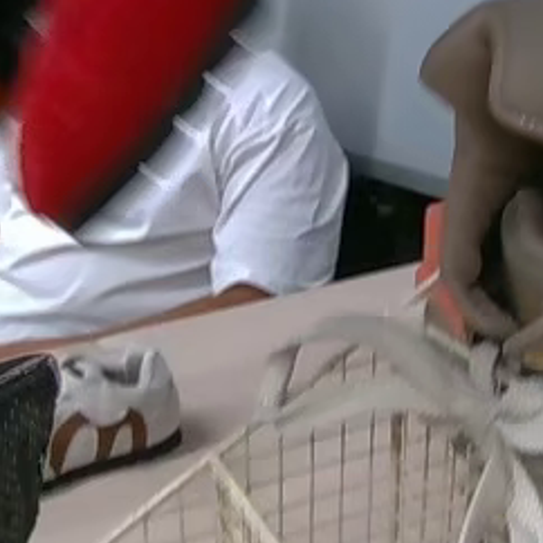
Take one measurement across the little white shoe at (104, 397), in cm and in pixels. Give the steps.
Actual size ≈ 6.5 cm
Opposite edges: (98, 353), (114, 460)
Size in pixels = √((114 - 98)² + (460 - 353)²) = 108 px
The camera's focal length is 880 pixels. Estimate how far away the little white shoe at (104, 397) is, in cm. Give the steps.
Distance from the camera = focal length · actual size / size in pixels = 880 · 6.5 / 108 = 53.0 cm
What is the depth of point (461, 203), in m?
0.25
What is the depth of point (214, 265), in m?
0.95
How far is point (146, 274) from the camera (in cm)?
97.4
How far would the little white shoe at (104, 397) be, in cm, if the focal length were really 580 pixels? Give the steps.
Distance from the camera = focal length · actual size / size in pixels = 580 · 6.5 / 108 = 34.9 cm
